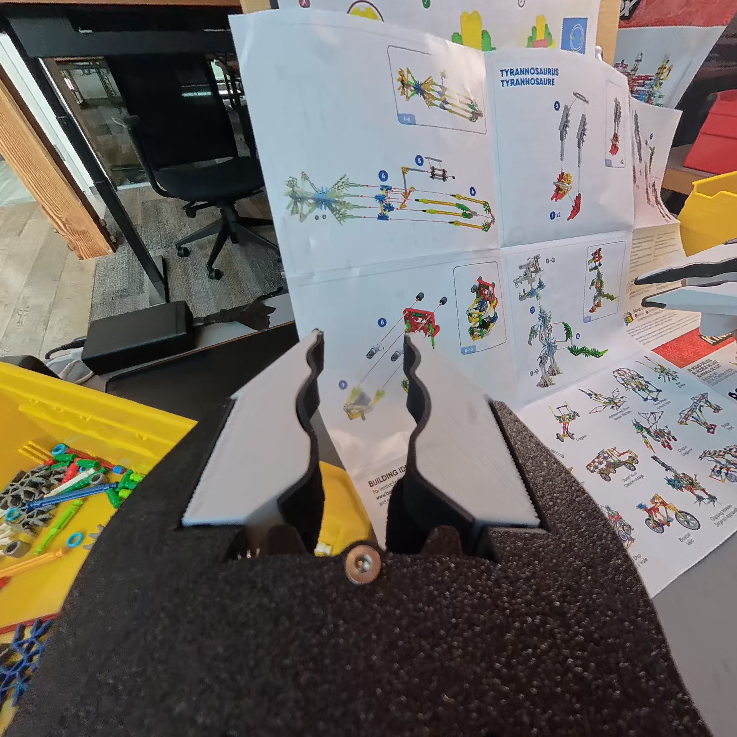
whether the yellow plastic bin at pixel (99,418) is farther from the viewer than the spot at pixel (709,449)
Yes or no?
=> no
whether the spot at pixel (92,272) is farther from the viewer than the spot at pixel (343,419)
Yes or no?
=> yes
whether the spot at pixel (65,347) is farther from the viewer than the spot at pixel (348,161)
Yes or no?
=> yes
